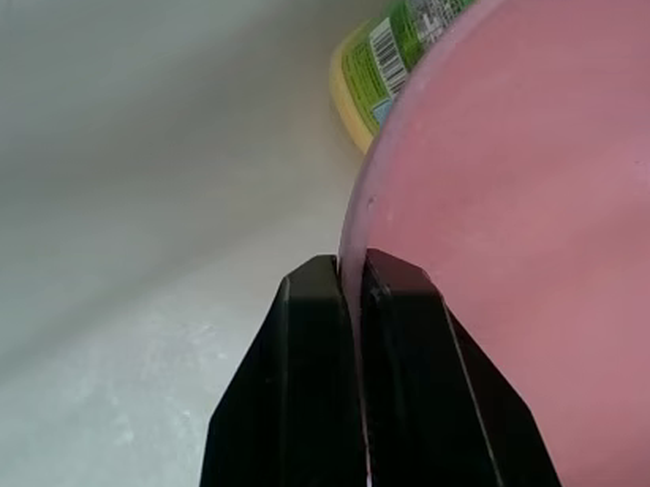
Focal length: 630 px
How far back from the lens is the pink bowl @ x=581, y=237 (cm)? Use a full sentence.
The pink bowl @ x=581, y=237 appears at a camera distance of 14.2 cm.
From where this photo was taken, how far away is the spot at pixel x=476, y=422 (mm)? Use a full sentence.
Relative to the camera, the spot at pixel x=476, y=422 sits at a depth of 65 mm.
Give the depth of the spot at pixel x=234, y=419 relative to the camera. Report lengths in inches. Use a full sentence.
The z-distance from the camera to the spot at pixel x=234, y=419 is 2.6 in.
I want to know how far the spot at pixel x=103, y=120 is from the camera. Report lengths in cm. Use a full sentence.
The camera sees the spot at pixel x=103, y=120 at a depth of 25.0 cm.
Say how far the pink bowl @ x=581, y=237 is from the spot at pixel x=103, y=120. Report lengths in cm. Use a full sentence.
Taking depth into account, the pink bowl @ x=581, y=237 and the spot at pixel x=103, y=120 are 18.9 cm apart.
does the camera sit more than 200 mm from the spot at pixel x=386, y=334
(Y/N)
N
